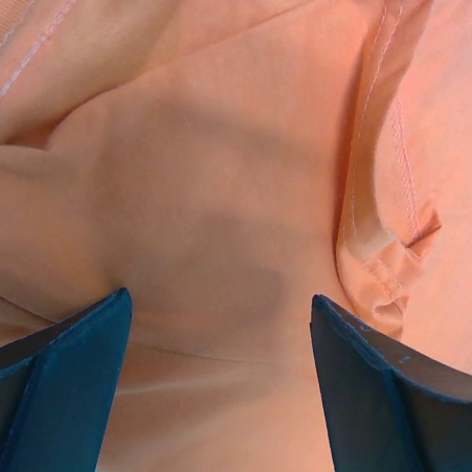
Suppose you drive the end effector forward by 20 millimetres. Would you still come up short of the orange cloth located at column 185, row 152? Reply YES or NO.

YES.

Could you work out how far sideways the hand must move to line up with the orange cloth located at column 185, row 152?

11 millimetres left, approximately.

